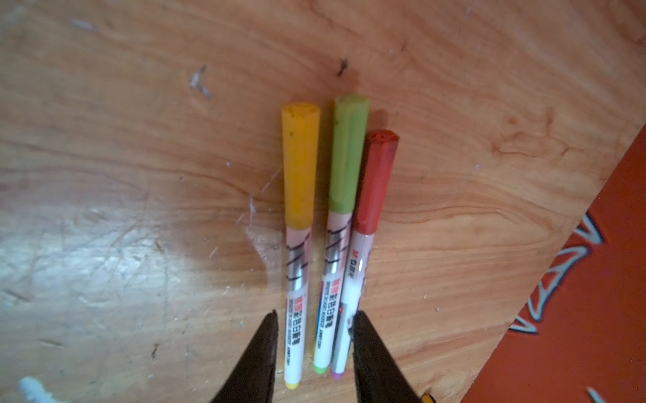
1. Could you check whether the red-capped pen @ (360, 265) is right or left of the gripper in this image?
Right.
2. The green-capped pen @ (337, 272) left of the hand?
No.
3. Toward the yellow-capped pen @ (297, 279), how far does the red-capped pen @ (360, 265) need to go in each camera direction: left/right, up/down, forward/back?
2.9 centimetres left, 0.1 centimetres down, 1.4 centimetres back.
